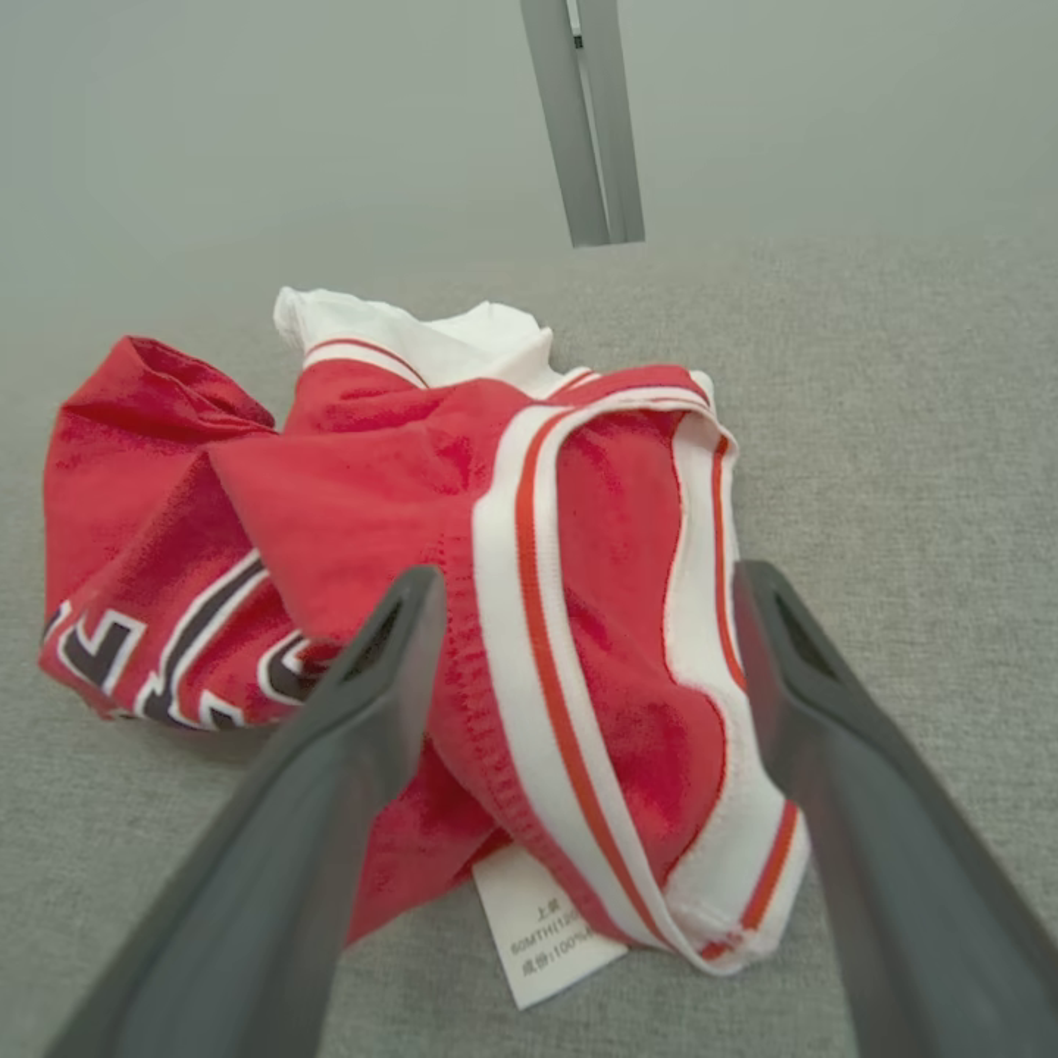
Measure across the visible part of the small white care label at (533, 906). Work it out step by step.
Real span ~ 3.2 cm
Edge pixels: (503, 850), (575, 982)
Apparent span = sqrt((575 - 503)**2 + (982 - 850)**2) = 150 px
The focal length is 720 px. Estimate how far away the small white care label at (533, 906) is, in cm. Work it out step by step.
Distance from the camera = focal length * real span / apparent span = 720 * 3.2 / 150 = 15.4 cm
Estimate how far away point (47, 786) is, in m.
0.21
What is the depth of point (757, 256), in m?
0.36
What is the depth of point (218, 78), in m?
0.68
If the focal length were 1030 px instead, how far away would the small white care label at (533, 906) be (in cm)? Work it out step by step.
Distance from the camera = focal length * real span / apparent span = 1030 * 3.2 / 150 = 22.0 cm
